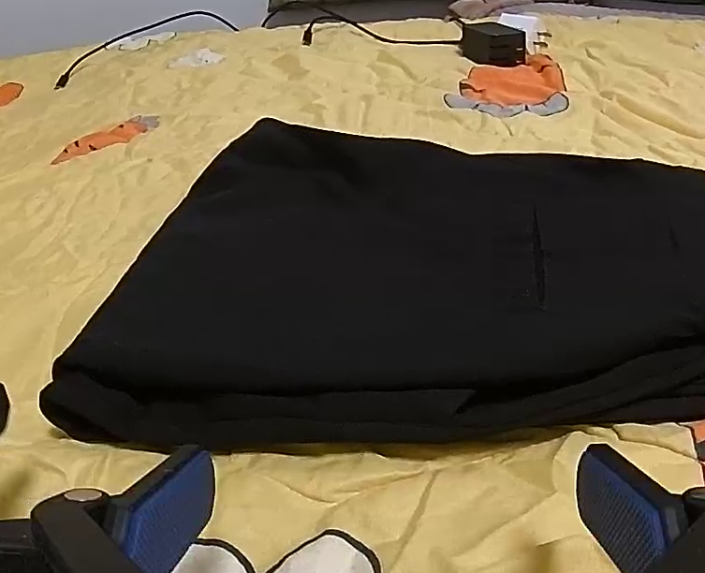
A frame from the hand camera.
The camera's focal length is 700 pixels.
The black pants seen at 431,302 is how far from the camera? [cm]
~26cm

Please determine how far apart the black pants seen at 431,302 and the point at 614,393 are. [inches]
~3in

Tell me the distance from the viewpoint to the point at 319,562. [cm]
~19cm

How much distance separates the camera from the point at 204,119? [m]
~0.56m

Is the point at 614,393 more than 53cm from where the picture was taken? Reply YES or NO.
NO

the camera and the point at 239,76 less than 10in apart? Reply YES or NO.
NO

